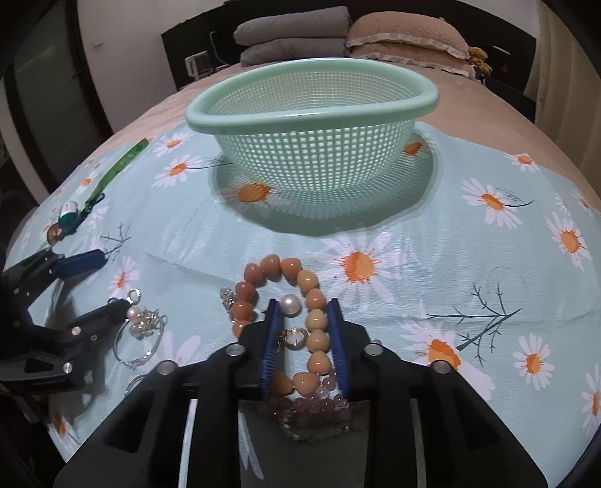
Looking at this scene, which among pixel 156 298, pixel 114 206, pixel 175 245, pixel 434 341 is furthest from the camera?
pixel 114 206

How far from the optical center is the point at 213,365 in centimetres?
6.7

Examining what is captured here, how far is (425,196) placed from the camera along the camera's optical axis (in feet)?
0.50

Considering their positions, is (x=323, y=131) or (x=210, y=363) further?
(x=323, y=131)

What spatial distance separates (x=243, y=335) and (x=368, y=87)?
26.5 centimetres

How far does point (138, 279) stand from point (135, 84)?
2.15 metres

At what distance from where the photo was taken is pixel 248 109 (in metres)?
0.22

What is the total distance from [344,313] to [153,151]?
32.6cm

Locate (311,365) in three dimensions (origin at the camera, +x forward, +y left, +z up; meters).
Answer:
(0.097, -0.005, -0.053)

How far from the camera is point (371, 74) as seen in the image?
0.627 ft

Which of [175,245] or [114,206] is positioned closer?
[175,245]

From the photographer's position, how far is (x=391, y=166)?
164mm

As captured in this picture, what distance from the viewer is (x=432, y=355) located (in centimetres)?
9.4

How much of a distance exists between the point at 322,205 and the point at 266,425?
13.9cm

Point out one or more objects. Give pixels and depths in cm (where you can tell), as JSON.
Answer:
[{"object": "orange bead bracelet", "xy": [289, 297]}, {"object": "green mesh basket", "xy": [312, 109]}, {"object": "pale pink bead strand", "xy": [316, 407]}, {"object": "daisy cloth", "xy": [432, 263], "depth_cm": 12.3}]

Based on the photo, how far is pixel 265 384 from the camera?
0.07m

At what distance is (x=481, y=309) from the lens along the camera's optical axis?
0.330 ft

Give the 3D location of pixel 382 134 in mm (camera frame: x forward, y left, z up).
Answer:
(115, -48, 66)
